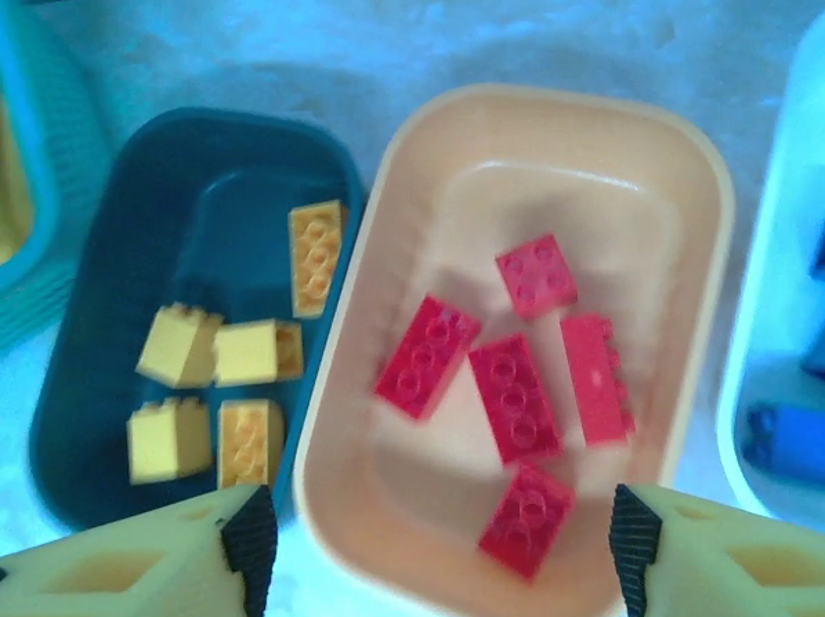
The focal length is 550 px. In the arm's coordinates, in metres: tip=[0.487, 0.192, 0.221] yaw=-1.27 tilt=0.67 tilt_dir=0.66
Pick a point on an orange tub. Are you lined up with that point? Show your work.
Orange tub: pixel (691, 245)
Spot straight below the gripper: (546, 437)
Error right in the image ≈ 0.075 m
Error up in the image ≈ 0.093 m
Image right, in the arm's axes = (cos(yaw), sin(yaw)) = (cos(-1.27), sin(-1.27)) = (0.296, -0.955)
Image up, in the arm's axes = (-sin(yaw), cos(yaw)) = (0.955, 0.296)
Move = error right × image right + error up × image up = 0.075 × (0.296, -0.955) + 0.093 × (0.955, 0.296) = (0.111, -0.044) m
Goal = tip + move = (0.487, 0.192) + (0.111, -0.044) = (0.598, 0.148) m
Distance to move = √(0.111² + (-0.044)²) = 0.119 m
Lined up (within 0.02 m)? 0.119 ≥ 0.02, so no
